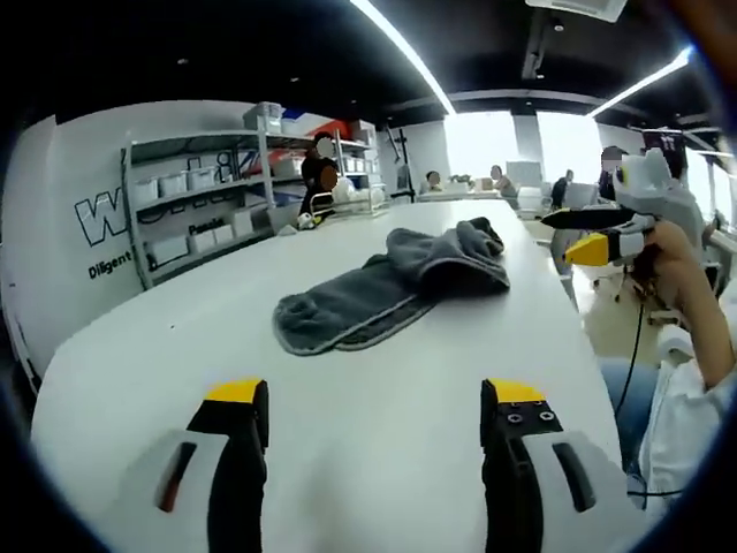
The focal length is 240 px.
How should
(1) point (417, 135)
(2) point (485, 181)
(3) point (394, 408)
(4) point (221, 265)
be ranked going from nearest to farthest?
(3) point (394, 408) < (4) point (221, 265) < (2) point (485, 181) < (1) point (417, 135)

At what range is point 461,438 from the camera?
0.126 m

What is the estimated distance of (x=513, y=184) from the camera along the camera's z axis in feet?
12.102

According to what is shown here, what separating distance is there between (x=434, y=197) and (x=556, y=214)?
11.611 ft

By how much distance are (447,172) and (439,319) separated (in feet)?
19.942

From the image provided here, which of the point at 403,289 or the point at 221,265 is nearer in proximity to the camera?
the point at 403,289

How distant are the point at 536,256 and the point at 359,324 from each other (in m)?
0.384

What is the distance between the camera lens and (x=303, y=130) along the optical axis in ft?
11.958

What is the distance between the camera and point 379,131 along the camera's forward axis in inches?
218.34

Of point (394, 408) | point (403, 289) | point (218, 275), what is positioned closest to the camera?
point (394, 408)

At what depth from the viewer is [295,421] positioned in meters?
0.158

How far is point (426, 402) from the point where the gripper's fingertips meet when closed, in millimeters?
73

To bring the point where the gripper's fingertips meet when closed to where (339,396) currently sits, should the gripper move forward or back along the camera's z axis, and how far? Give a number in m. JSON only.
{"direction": "forward", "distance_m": 0.057}

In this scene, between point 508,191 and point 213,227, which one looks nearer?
point 213,227

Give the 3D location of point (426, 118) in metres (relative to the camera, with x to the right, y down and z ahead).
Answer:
(1.348, -3.971, 5.107)

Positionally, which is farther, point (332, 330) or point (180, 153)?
point (180, 153)

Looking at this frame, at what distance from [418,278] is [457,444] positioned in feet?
0.663

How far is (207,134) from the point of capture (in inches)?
64.62

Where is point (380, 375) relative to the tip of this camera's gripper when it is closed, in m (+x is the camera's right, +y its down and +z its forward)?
(0.009, 0.036, 0.077)

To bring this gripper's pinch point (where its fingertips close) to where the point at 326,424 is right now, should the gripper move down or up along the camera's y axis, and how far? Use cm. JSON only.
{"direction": "down", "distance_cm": 5.9}

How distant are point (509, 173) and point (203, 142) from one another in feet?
17.817

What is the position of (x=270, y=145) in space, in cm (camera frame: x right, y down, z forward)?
(-140.3, -177.2, 276.8)

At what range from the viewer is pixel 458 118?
15.877 feet

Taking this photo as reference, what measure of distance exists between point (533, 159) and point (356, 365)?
616.6cm

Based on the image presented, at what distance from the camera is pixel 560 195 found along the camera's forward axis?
3.500 metres

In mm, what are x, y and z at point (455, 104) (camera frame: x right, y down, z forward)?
(2021, -4211, 4647)

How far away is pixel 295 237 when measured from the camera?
1.060 m
